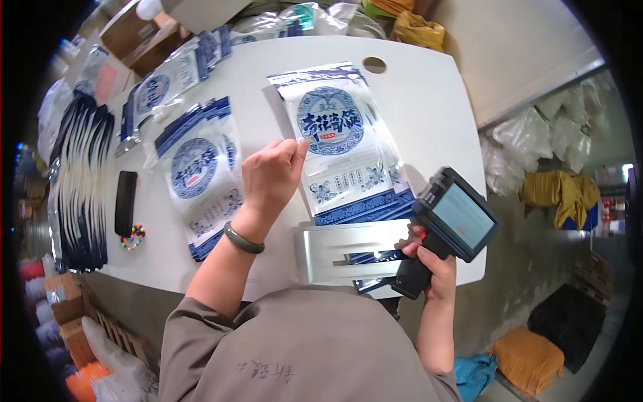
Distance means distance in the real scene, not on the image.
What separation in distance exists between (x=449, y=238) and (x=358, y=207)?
0.159m

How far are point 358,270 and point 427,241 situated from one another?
127 mm

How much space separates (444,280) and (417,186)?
0.604ft

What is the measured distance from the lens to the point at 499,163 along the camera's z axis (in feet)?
2.658

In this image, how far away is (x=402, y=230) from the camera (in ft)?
1.283

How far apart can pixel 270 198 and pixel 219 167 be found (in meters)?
0.161

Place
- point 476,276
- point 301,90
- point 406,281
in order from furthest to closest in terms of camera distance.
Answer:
point 476,276 → point 406,281 → point 301,90

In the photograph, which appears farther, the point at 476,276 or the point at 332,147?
the point at 476,276

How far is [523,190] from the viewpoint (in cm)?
99.0

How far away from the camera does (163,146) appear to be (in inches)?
13.17

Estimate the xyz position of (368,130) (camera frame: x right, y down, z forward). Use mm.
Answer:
(74, -147, 340)

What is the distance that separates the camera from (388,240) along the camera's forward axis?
1.244 ft

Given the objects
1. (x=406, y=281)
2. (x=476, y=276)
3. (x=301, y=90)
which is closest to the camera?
(x=301, y=90)

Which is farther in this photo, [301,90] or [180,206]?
[180,206]

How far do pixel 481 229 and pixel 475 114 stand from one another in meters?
0.990

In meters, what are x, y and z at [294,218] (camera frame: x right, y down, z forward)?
(-0.058, 0.009, 0.369)

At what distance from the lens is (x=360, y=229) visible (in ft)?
1.247

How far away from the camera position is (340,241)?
370 mm

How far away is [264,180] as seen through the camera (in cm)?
25.7

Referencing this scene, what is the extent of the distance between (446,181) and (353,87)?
0.775ft

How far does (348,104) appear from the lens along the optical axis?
33.1cm

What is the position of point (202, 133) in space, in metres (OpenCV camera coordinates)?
(-0.257, -0.163, 0.344)
